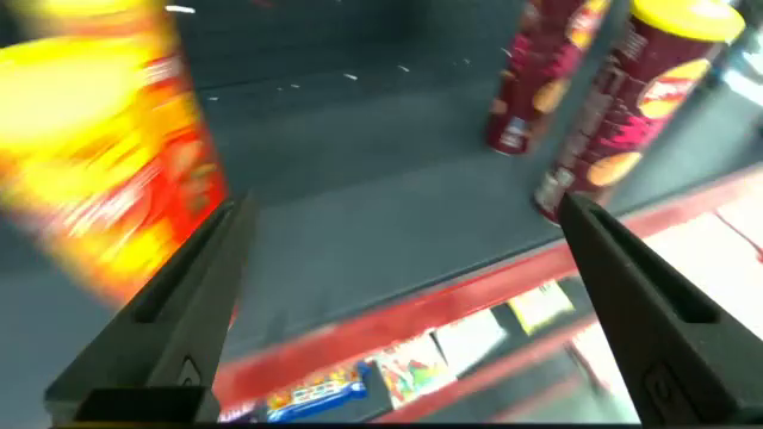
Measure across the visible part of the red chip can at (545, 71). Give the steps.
Real span ≈ 6.8 cm
Endpoints: (510, 53), (567, 82)
Apparent span = sqrt((567 - 510)^2 + (82 - 53)^2) = 64 px
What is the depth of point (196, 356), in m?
0.086
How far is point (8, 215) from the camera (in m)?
0.354
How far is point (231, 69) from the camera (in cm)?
42.4
